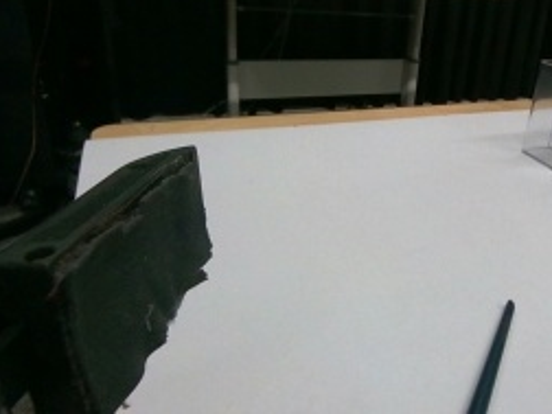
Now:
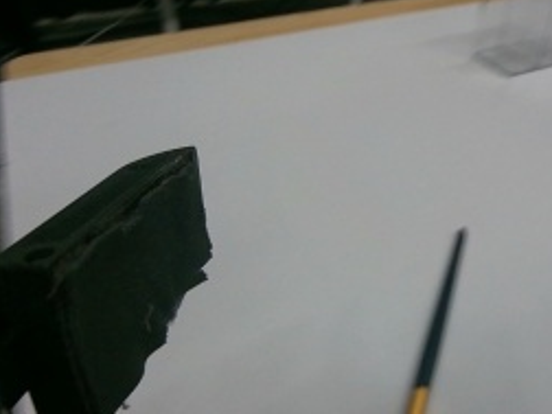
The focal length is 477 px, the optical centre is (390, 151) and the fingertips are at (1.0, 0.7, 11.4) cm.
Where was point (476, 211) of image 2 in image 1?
[522, 278]
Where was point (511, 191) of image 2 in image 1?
out of view
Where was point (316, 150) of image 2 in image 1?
[364, 217]
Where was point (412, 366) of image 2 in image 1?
[463, 406]
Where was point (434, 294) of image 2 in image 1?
[482, 354]
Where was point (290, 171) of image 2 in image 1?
[336, 233]
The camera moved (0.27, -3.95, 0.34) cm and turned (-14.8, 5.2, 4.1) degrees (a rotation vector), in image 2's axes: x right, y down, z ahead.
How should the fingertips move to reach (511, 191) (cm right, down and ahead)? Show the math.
Match in image 1: out of view, so can't triangulate
Depth ≈ 33.8 cm
Right of the camera = (x − centre x) × depth ÷ focal length = (511 − 390) × 33.8 ÷ 477 = 8.6 cm
Down from the camera = (y − centre y) × depth ÷ focal length = (191 − 151) × 33.8 ÷ 477 = 2.8 cm
Offset = (right, down, depth) − fingertips = (8.6, 2.8, 33.8) − (1.0, 0.7, 11.4) = (7.6, 2.1, 22.4) cm
Is that point where the fingertips would close? no
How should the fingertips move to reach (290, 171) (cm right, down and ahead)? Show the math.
Match in image 1: (336, 233)
Lens distortion: small
Corrected for the turn = (336, 233) rotated by (14.8, -5.2, -4.1) degrees = (294, 114)
Disparity in y = 114 − 171 = -57 px
Pixels from centre = 114 − 151 = -37 px
Depth = (focal length × move down − pixels from centre × move ahead) ÷ disparity = (477 × (-3.95) − (-37) × 0.34) ÷ (-57) = (-1884.15 − (-12.58)) ÷ (-57) = -1871.57 ÷ (-57) = 32.8 cm
Right of the camera = (x − centre x) × depth ÷ focal length = (290 − 390) × 32.8 ÷ 477 = -6.9 cm
Down from the camera = (y − centre y) × depth ÷ focal length = (171 − 151) × 32.8 ÷ 477 = 1.4 cm
Offset = (right, down, depth) − fingertips = (-6.9, 1.4, 32.8) − (1.0, 0.7, 11.4) = (-7.9, 0.7, 21.4) cm
Is that point where the fingertips would close? no
